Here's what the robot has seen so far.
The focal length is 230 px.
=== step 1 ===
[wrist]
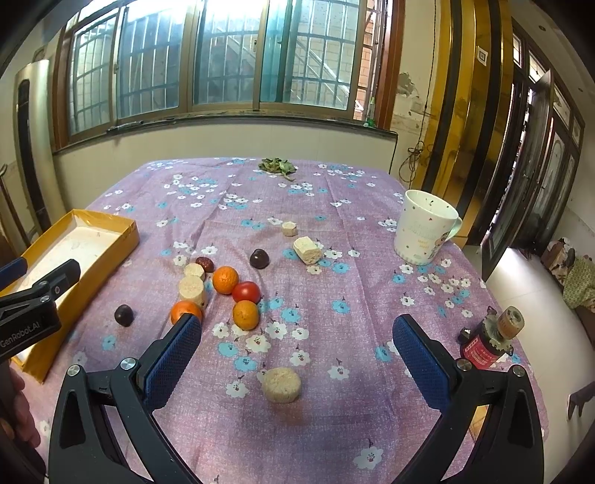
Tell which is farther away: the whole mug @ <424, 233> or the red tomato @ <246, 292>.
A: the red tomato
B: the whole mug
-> B
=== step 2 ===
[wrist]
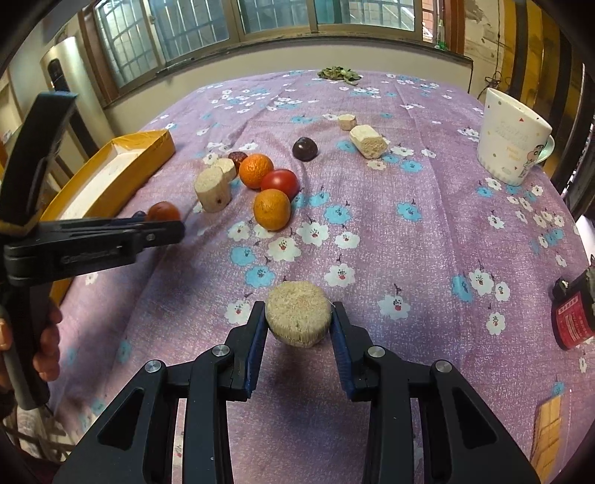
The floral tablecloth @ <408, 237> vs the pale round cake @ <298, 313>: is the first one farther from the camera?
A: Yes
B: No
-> A
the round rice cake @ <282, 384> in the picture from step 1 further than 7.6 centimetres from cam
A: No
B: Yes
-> B
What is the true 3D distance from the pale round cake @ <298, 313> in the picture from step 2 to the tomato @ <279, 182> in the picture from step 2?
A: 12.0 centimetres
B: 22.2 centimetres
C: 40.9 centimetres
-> A
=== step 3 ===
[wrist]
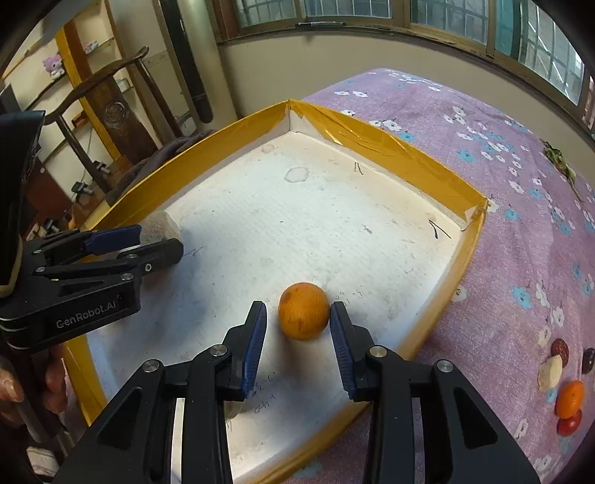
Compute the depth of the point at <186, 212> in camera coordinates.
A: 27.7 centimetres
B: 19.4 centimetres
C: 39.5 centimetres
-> B
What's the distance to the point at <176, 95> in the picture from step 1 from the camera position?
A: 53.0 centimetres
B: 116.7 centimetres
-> B
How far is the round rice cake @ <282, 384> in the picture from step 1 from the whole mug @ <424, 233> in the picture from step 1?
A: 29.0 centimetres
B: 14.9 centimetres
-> A
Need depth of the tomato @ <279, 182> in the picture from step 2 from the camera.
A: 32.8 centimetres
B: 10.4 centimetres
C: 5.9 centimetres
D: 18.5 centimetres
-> D
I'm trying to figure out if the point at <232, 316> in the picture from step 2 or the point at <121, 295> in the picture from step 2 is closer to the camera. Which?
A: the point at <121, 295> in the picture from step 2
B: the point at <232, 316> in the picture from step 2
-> B
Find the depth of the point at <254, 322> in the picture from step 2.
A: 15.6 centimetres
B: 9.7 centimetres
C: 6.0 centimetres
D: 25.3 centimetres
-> B
